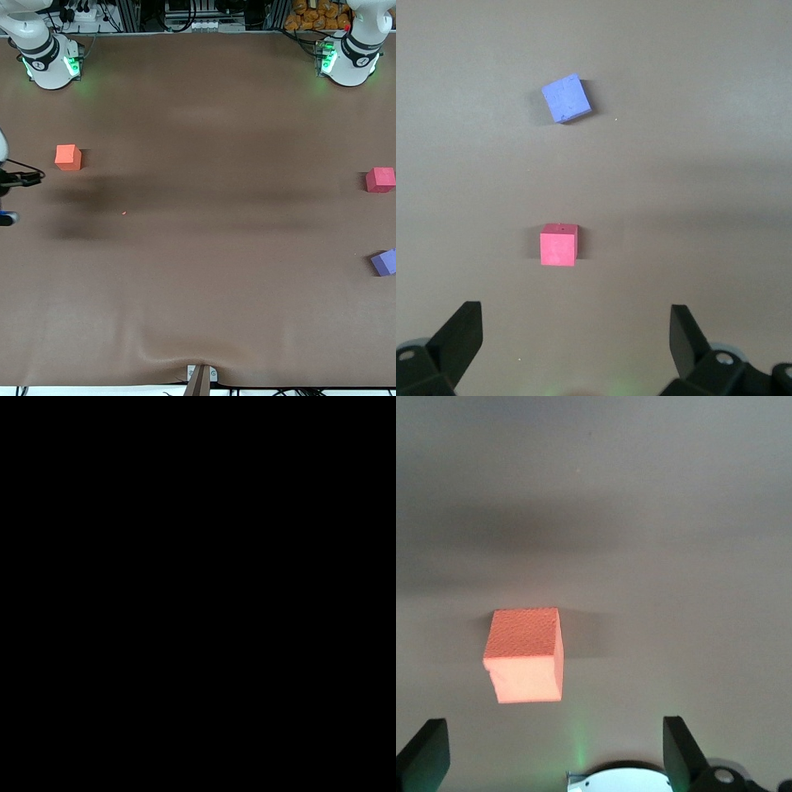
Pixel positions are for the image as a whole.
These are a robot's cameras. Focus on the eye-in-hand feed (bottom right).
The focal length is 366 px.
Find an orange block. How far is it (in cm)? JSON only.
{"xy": [525, 654], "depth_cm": 30.1}
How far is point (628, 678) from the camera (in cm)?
40.8
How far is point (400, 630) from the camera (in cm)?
36.3
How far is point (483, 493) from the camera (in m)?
0.266
